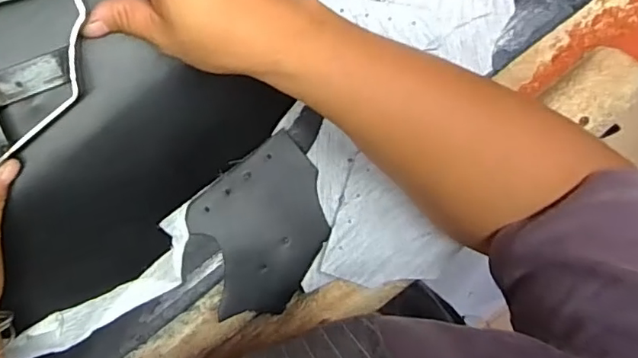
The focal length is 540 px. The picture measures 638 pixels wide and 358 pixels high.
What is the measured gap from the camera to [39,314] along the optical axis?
361mm

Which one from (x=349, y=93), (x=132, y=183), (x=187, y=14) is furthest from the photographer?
(x=132, y=183)

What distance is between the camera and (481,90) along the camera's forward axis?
0.334 meters

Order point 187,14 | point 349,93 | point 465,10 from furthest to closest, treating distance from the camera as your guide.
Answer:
1. point 465,10
2. point 349,93
3. point 187,14

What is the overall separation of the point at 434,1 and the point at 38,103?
285 mm

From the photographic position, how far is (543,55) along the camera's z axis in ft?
1.432

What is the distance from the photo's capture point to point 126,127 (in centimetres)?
34.7

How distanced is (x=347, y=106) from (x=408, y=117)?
34 millimetres

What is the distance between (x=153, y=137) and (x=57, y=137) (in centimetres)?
6.2

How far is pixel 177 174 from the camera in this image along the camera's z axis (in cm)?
37.9

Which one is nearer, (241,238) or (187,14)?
(187,14)

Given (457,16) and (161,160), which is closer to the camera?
(161,160)

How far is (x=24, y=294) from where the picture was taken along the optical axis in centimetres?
35.1

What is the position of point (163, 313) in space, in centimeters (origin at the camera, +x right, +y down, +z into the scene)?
(-11.7, 10.1, 39.1)

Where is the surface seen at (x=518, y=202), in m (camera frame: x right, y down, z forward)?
(0.113, 0.014, 0.331)

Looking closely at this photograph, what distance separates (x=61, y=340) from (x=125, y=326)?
4.9 cm

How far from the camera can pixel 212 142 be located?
37.8 centimetres

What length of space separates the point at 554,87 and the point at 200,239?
290 millimetres

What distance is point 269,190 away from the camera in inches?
15.73

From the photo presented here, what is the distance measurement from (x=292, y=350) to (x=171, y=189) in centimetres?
15.7

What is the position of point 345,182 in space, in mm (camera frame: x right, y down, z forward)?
(18, 3, 403)

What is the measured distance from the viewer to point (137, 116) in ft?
1.140

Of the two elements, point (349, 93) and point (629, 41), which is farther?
point (629, 41)
